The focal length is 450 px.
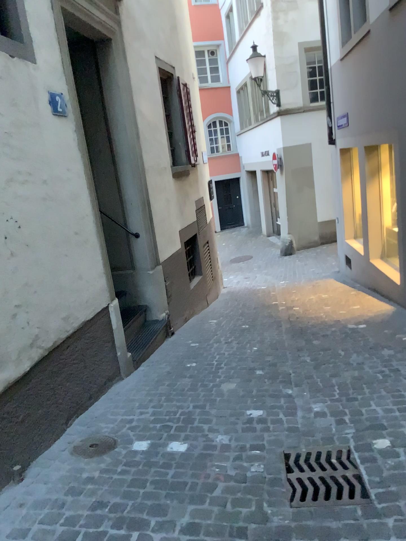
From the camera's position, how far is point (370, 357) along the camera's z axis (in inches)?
151

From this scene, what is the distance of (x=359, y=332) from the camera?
4.57 metres

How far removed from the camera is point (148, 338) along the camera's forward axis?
4.70 meters

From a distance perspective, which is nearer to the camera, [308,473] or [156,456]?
[308,473]

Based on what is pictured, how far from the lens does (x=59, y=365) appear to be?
2.91 meters

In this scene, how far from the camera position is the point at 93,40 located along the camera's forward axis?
4.29 m

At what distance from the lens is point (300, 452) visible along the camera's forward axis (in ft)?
8.12

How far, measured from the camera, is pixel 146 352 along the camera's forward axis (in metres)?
4.46

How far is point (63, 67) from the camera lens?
3.29m

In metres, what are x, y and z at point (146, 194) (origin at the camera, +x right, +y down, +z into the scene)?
(-0.62, -0.78, 4.97)

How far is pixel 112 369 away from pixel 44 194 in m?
1.60

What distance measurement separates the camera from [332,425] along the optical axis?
274cm

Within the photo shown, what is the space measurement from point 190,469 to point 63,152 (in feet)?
7.46

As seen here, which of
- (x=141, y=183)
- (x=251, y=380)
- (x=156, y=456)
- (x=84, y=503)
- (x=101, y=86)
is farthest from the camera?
(x=141, y=183)

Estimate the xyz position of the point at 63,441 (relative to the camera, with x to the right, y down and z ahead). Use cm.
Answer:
(-85, 109, 276)

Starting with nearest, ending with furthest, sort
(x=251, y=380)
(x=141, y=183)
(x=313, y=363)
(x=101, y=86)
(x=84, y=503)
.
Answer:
(x=84, y=503) → (x=251, y=380) → (x=313, y=363) → (x=101, y=86) → (x=141, y=183)

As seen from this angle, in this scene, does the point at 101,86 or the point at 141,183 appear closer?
the point at 101,86

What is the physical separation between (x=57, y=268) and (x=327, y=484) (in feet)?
6.73

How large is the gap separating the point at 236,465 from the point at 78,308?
1.55 metres

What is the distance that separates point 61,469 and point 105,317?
141cm

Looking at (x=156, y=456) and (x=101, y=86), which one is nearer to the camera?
(x=156, y=456)

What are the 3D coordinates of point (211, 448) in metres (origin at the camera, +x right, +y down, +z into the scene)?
(0.05, 1.06, 2.59)

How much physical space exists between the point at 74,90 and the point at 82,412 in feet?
7.94
